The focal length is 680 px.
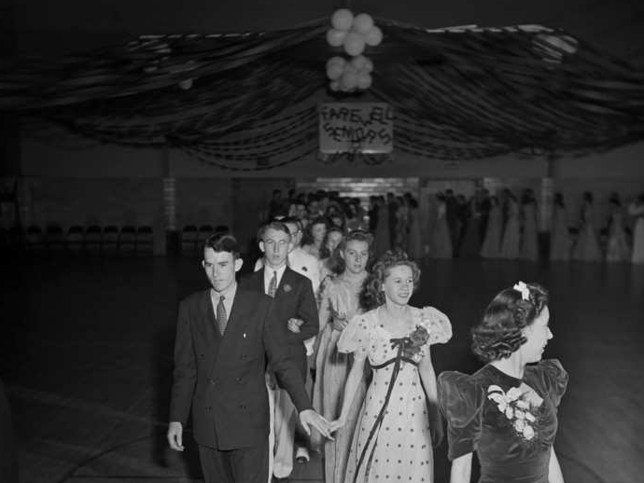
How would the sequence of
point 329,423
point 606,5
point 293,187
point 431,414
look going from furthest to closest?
1. point 293,187
2. point 606,5
3. point 431,414
4. point 329,423

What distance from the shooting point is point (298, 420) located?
14.4ft

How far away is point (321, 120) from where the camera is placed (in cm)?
1469

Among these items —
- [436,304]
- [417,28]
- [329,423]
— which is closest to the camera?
[329,423]

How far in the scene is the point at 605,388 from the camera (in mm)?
5681

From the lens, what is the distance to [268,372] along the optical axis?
12.8ft

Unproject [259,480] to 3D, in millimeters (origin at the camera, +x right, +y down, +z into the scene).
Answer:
(-267, 1031, 2944)

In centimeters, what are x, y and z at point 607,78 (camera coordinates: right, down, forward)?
(212, -121, 507)

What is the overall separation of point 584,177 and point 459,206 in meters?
3.17

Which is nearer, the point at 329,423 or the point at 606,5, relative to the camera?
the point at 329,423

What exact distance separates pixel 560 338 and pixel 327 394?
405 centimetres

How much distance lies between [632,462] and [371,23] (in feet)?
15.6

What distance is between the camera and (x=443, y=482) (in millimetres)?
3936

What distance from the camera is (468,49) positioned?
5.49m

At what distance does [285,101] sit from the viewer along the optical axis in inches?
430

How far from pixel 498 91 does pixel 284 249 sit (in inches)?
219

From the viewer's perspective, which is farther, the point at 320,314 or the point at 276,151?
the point at 276,151

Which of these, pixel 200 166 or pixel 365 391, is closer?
pixel 365 391

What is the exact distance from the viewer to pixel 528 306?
2.23 metres

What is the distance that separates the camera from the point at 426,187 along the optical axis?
1656 centimetres

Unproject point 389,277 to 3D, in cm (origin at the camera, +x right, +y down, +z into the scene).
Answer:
(32, 17, 323)

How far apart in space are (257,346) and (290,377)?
7.7 inches

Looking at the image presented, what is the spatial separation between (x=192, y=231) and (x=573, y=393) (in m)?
12.2
